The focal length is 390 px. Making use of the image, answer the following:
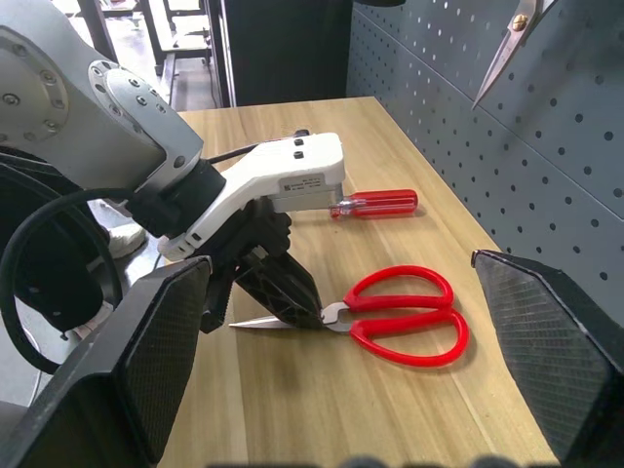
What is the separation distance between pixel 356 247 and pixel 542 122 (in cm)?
16.6

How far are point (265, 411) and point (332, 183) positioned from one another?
0.468ft

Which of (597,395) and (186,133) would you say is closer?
(597,395)

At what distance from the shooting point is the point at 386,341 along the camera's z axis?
0.263 metres

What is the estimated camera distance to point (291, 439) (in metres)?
0.221

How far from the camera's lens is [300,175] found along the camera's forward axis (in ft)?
0.667

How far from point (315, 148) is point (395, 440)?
0.567ft

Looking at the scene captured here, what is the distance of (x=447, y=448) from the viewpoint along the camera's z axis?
0.216m

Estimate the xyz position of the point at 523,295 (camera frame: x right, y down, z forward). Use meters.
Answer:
(0.047, 0.013, 0.081)

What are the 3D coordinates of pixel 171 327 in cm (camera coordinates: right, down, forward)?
(-2.7, 1.9, 7.7)

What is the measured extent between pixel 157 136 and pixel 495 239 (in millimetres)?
283

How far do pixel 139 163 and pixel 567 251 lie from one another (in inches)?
10.89

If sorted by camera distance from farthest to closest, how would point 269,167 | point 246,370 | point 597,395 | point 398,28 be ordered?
point 398,28, point 246,370, point 269,167, point 597,395

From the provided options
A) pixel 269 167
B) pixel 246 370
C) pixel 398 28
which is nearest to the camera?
pixel 269 167

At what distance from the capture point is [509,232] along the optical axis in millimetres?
314

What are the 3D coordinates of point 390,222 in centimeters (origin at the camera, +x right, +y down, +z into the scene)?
(8.0, -1.0, 35.7)

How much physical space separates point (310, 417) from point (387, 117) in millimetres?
410

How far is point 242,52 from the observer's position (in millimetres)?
737

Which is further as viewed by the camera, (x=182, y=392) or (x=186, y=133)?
(x=186, y=133)

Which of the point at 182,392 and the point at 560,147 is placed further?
the point at 560,147

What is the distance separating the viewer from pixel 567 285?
0.245 feet

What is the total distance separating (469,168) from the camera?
14.06 inches

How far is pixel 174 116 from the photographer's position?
214 millimetres
